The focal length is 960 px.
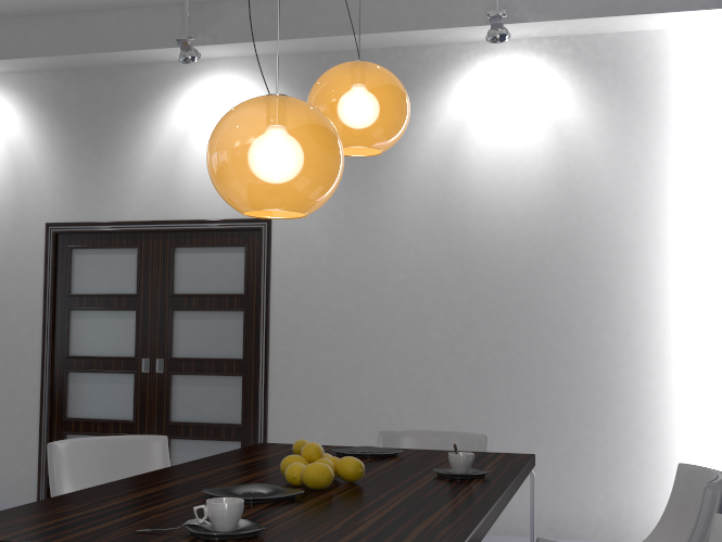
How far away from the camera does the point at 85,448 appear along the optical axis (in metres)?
3.84

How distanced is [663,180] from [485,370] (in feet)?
5.34

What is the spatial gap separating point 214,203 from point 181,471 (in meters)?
3.92

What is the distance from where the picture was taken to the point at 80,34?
22.3 feet

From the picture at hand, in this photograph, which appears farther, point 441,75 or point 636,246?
point 441,75

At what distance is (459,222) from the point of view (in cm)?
631

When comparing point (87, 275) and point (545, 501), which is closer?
point (545, 501)

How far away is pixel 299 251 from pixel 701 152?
2.67 meters

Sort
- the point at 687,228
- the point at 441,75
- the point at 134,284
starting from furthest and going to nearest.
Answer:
1. the point at 134,284
2. the point at 441,75
3. the point at 687,228

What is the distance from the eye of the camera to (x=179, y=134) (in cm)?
688

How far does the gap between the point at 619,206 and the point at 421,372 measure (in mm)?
1640

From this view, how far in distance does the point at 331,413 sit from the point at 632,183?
8.04 ft

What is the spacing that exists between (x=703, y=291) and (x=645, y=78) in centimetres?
138

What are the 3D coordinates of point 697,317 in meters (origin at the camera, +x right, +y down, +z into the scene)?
(2.06, 0.29, 5.88)

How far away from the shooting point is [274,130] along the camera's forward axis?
2.36 meters

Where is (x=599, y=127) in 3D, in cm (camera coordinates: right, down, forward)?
(151, -91, 613)

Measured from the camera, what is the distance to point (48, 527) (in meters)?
2.10

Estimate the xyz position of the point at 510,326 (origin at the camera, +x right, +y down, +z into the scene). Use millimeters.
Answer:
(962, 356, 6169)

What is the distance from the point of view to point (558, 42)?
6236 mm

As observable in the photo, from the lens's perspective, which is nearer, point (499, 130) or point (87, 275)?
point (499, 130)

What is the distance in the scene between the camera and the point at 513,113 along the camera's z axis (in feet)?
20.6

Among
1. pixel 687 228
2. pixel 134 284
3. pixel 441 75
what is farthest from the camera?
pixel 134 284

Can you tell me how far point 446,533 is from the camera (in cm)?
208
